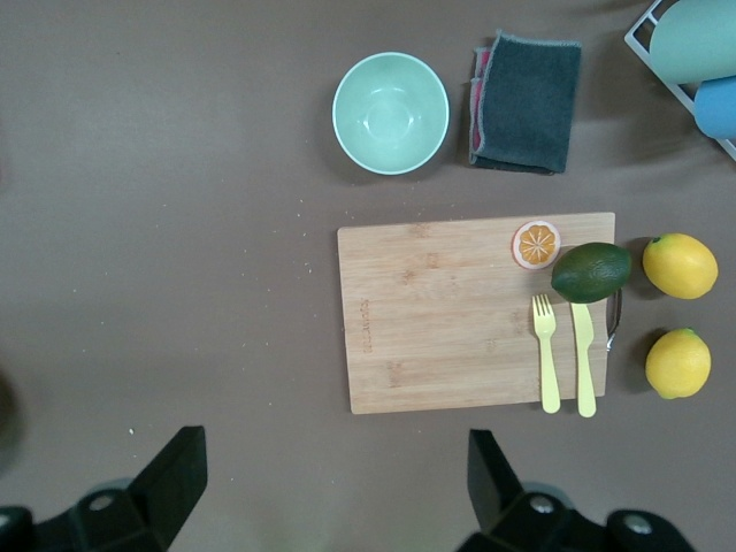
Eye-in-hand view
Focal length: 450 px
Prompt: vertical offset of the orange slice at (535, 246) from the tool axis in the gripper frame (centimetres)?
Response: 5.4 up

Prompt: Would you say the wooden cutting board at (438, 293) is less than 20 cm from the gripper's fingertips?
Response: no

Prompt: What's the lateral misalignment of the orange slice at (535, 246) relative to the jaws (centimetres)?
Response: 20.9 right

Prompt: What distance along the pointing axis separates the jaws from the orange slice at (535, 246) (centimetres)?
Response: 37.0

